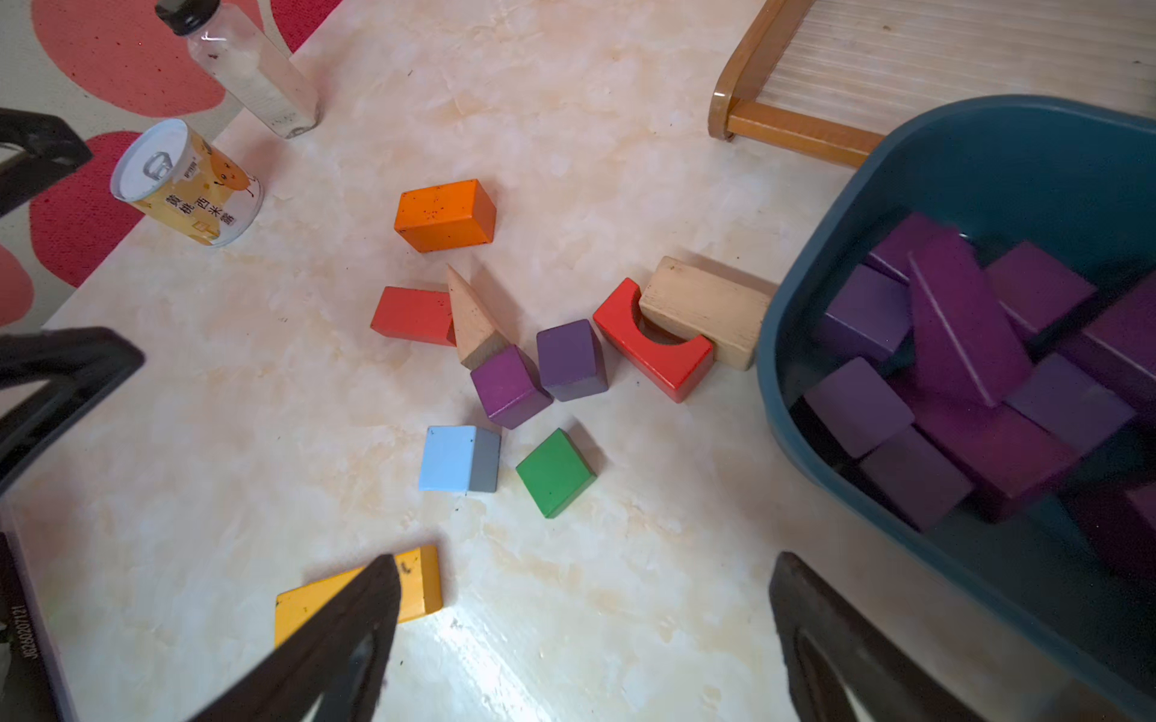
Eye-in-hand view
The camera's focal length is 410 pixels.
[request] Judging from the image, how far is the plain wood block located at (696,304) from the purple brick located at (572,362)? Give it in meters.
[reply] about 0.067 m
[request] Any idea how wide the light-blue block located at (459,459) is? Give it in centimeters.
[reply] about 3.8 cm
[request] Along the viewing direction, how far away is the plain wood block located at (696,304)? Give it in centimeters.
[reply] about 19.9 cm
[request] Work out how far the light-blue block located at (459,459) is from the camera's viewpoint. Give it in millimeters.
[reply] about 203 mm
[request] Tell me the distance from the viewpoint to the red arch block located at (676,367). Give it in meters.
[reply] about 0.193 m
